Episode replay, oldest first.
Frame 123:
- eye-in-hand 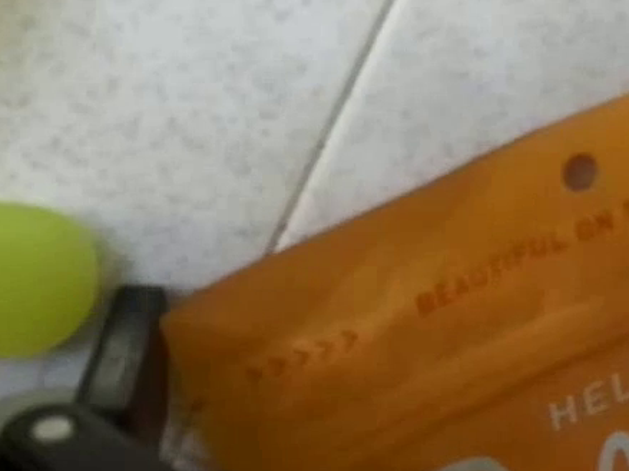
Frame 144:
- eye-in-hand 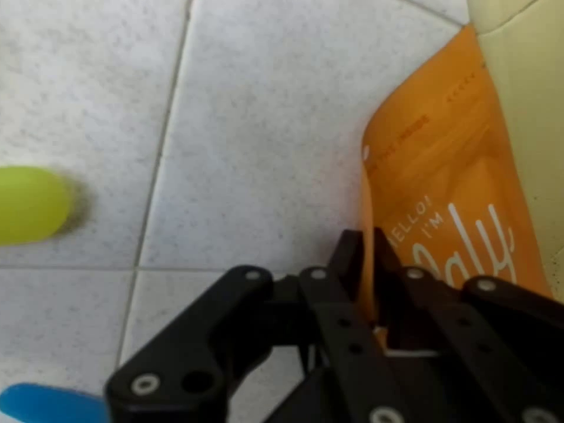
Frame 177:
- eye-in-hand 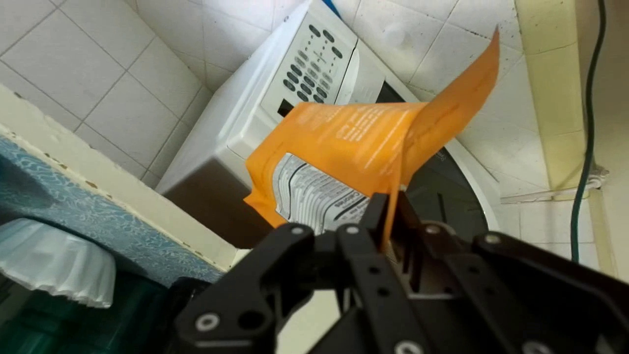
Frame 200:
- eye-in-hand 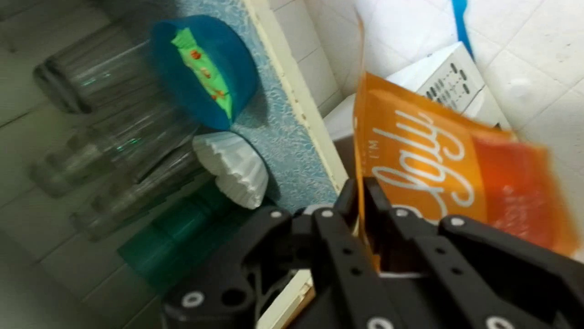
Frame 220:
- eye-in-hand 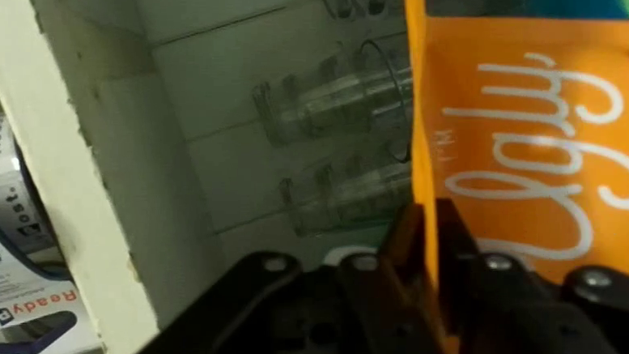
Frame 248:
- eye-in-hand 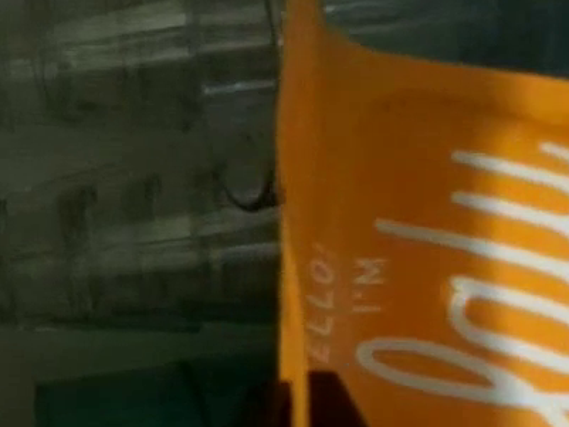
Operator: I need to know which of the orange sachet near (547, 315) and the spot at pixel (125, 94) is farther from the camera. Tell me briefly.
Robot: The spot at pixel (125, 94) is more distant.
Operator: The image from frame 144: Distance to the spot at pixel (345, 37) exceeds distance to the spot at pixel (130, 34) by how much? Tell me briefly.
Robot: Looks like 2.8 cm.
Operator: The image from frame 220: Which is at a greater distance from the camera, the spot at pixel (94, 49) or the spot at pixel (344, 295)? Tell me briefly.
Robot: The spot at pixel (94, 49), by depth.
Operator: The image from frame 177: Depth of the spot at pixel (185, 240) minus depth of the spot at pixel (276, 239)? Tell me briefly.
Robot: 15.3 cm behind.
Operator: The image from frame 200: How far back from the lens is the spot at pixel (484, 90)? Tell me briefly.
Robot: That's 52.3 cm.
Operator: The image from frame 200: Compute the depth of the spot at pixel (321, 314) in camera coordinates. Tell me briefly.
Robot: Estimated at 8.3 cm.
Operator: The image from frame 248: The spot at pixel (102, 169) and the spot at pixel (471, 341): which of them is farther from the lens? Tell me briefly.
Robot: I think the spot at pixel (102, 169).
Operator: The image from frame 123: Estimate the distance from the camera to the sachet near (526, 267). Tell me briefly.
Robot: Close to 16.7 cm.
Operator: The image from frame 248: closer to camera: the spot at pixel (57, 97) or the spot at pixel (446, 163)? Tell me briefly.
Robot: The spot at pixel (446, 163).
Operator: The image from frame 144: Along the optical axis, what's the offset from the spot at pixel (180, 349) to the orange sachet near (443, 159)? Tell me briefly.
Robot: The orange sachet near (443, 159) is farther by 7.5 cm.
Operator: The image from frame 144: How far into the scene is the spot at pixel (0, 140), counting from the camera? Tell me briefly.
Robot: About 11.3 cm.
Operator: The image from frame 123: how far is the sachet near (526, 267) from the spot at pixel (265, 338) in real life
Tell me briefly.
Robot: That's roughly 4.3 cm.
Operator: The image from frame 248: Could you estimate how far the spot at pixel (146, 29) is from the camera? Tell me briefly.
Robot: Its depth is about 36.2 cm.
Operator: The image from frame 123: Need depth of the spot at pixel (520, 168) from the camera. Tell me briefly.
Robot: It's about 16.5 cm away.
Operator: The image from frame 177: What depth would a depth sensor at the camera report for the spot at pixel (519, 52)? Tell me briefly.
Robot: It's roughly 44.9 cm from the lens.
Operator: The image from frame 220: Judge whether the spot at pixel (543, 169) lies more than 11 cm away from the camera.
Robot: Yes
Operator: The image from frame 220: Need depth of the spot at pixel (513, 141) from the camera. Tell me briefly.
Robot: Approximately 18.2 cm.
